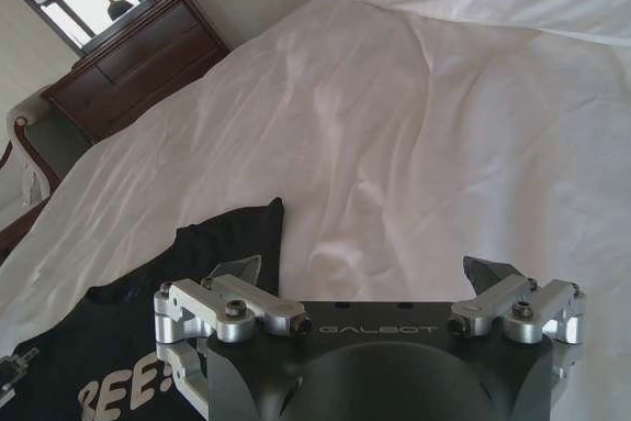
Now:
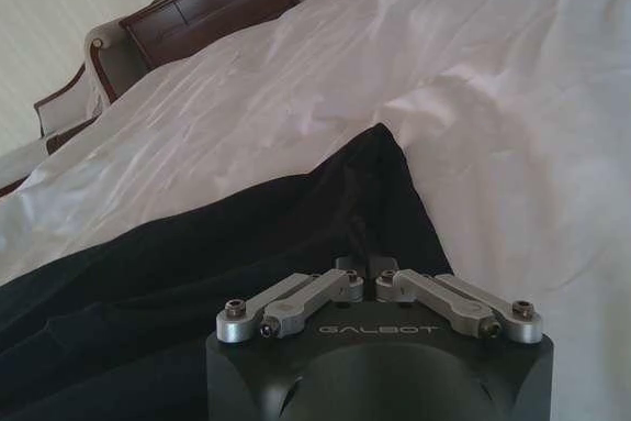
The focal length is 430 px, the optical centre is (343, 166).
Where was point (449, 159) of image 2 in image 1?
[348, 278]
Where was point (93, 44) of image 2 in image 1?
[17, 123]
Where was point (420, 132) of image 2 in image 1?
[326, 245]
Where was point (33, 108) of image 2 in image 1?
out of view
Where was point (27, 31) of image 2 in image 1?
out of view
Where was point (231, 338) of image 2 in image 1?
on the gripper
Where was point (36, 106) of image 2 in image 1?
out of view
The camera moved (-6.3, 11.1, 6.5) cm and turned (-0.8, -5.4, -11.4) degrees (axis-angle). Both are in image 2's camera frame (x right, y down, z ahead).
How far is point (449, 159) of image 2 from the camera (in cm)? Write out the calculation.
In image 1: (348, 278)
Lens distortion: small
Corrected for the turn = (348, 278) rotated by (0.8, 5.4, 11.4) degrees = (367, 275)
Parallax in y = 275 − 159 = 116 px
Pixels from centre = 275 − 166 = 109 px
Depth = (focal length × move down − pixels from centre × move ahead) ÷ parallax = (430 × 11.1 − 109 × 6.5) ÷ 116 = (4773 − 708.5) ÷ 116 = 4064.5 ÷ 116 = 35.0 cm
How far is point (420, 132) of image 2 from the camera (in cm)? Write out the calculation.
In image 1: (326, 245)
Lens distortion: small
Corrected for the turn = (326, 245) rotated by (0.8, 5.4, 11.4) degrees = (352, 238)
Parallax in y = 238 − 132 = 106 px
Pixels from centre = 238 − 166 = 72 px
Depth = (focal length × move down − pixels from centre × move ahead) ÷ parallax = (430 × 11.1 − 72 × 6.5) ÷ 106 = (4773 − 468) ÷ 106 = 4305 ÷ 106 = 40.6 cm
